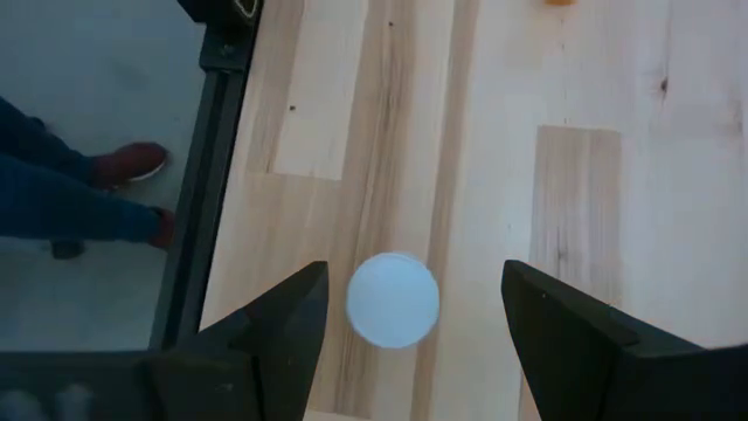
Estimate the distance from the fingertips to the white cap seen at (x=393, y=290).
About 0.8 cm straight-line.
